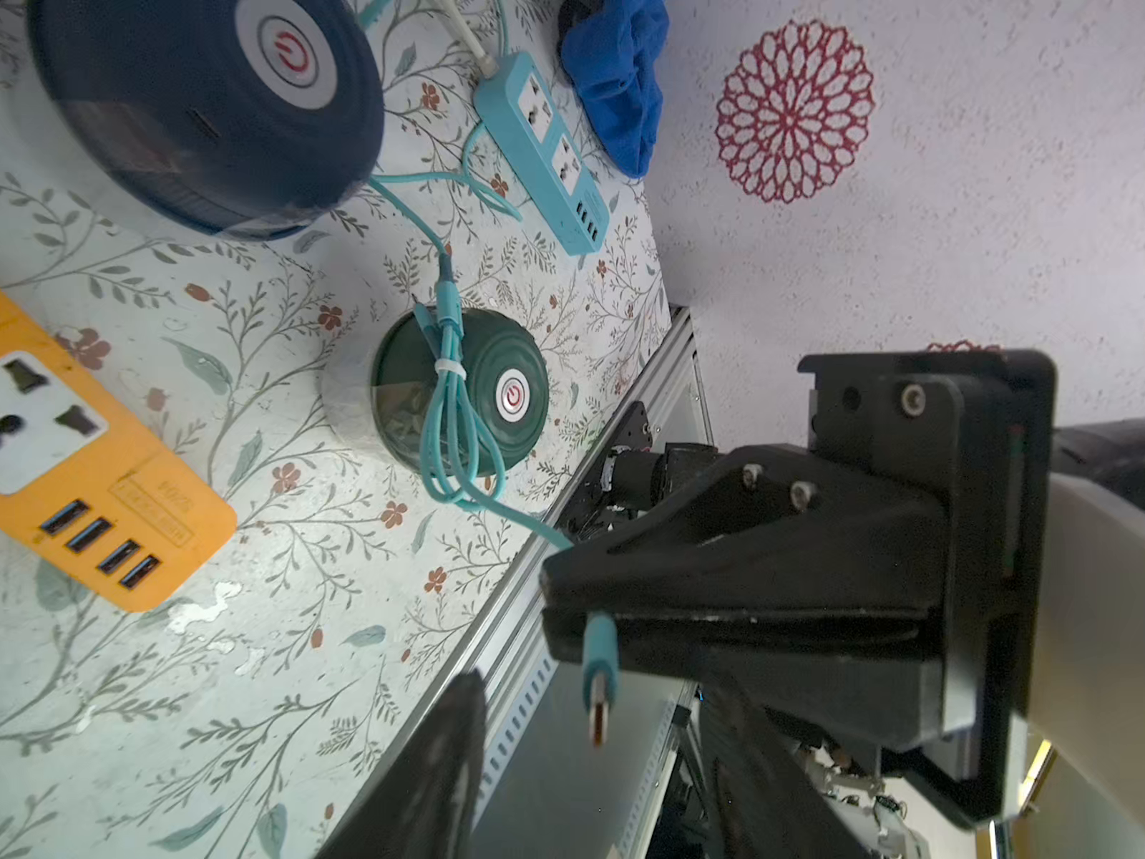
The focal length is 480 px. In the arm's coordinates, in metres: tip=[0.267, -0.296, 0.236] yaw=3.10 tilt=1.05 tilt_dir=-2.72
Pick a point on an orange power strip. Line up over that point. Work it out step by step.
Orange power strip: at (64, 469)
Spot straight below the gripper: (204, 535)
Offset right in the picture ≈ -0.039 m
Offset up in the picture ≈ 0.031 m
Picture right, in the arm's axes = (cos(yaw), sin(yaw)) = (cos(3.10), sin(3.10)) = (-0.999, 0.042)
Picture up, in the arm's axes = (-sin(yaw), cos(yaw)) = (-0.042, -0.999)
Move = offset right × picture right + offset up × picture up = -0.039 × (-0.999, 0.042) + 0.031 × (-0.042, -0.999) = (0.038, -0.033) m
Target = tip + move = (0.267, -0.296) + (0.038, -0.033) = (0.305, -0.329) m
Length of the move = √(0.038² + (-0.033)²) = 0.050 m
Lined up to begin with (within 0.02 m)? 0.050 ≥ 0.02, so no
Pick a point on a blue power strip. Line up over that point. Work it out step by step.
Blue power strip: at (512, 99)
Spot straight below the gripper: (204, 535)
Offset right in the picture ≈ 0.183 m
Offset up in the picture ≈ 0.247 m
Picture right, in the arm's axes = (cos(yaw), sin(yaw)) = (cos(3.10), sin(3.10)) = (-0.999, 0.042)
Picture up, in the arm's axes = (-sin(yaw), cos(yaw)) = (-0.042, -0.999)
Move = offset right × picture right + offset up × picture up = 0.183 × (-0.999, 0.042) + 0.247 × (-0.042, -0.999) = (-0.193, -0.239) m
Target = tip + move = (0.267, -0.296) + (-0.193, -0.239) = (0.074, -0.535) m
Length of the move = √((-0.193)² + (-0.239)²) = 0.307 m
Lined up to begin with (within 0.02 m)? 0.307 ≥ 0.02, so no
